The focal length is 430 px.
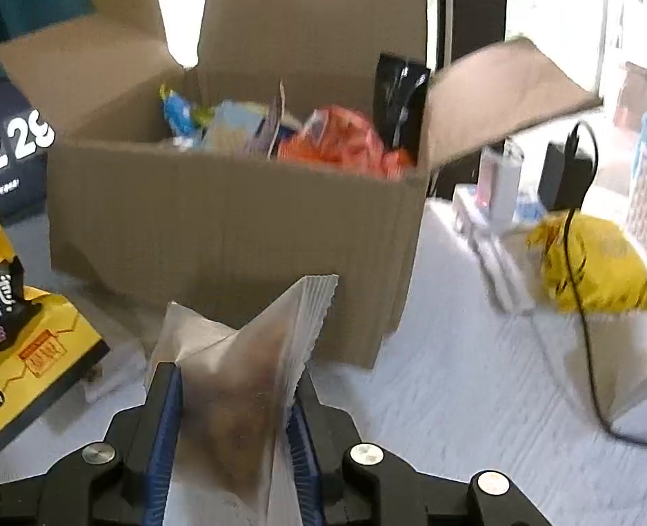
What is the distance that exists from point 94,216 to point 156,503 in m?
0.25

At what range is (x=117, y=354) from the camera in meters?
0.24

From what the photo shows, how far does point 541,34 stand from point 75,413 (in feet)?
6.98

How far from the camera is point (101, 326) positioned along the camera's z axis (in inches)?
10.16

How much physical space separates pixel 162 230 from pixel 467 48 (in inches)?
14.74

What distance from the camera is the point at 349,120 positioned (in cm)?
28.1

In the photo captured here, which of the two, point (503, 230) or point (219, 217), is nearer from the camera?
point (219, 217)

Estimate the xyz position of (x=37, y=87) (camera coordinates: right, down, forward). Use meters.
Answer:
(-0.222, -0.146, 0.264)

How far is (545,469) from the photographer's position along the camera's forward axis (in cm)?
21.8

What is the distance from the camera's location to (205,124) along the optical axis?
388 mm

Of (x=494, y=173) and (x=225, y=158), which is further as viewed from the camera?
(x=494, y=173)

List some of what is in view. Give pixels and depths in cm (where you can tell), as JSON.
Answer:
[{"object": "box", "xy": [236, 239], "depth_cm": 24.7}, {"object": "black cable", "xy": [589, 362]}, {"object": "white tablecloth", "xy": [477, 431], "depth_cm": 24.3}, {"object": "yellow bag", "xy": [587, 267], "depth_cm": 26.3}]

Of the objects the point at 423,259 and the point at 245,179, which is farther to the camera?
the point at 423,259

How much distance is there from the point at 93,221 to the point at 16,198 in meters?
0.23

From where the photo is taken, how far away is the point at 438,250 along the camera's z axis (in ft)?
1.27

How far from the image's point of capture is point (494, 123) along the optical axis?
221mm

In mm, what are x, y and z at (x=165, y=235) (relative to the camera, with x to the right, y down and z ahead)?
(-100, -18, 257)

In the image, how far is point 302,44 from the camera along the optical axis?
0.41 meters
